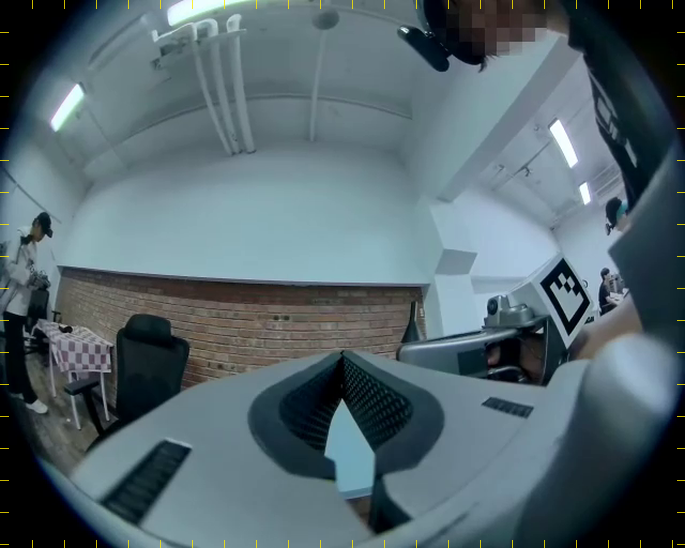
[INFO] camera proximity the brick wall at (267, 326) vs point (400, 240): The brick wall at (267, 326)
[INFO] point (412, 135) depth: 5 ft
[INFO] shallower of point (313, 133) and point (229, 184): Point (229, 184)
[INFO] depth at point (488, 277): 4 ft
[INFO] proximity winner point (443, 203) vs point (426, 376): Point (426, 376)
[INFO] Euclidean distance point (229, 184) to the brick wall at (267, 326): 4 ft
